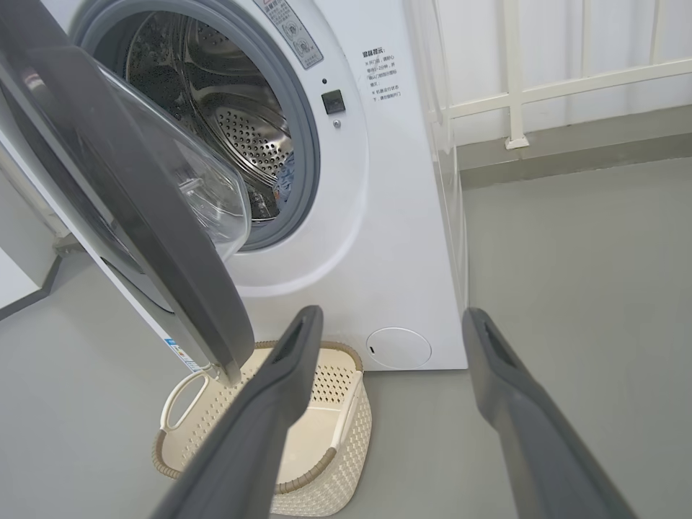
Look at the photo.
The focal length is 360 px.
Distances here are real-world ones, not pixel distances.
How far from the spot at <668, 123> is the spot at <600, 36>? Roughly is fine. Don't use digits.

thirty-three centimetres

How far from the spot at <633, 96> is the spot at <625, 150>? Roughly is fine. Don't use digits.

twenty-one centimetres

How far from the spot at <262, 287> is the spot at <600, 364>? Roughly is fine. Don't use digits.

fifty-three centimetres

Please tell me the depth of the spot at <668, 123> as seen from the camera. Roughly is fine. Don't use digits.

ninety-one centimetres

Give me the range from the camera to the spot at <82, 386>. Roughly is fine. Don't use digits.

eighty-seven centimetres

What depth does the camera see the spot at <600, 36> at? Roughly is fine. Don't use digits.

eighty-nine centimetres

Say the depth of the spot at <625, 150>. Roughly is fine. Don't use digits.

ninety-two centimetres

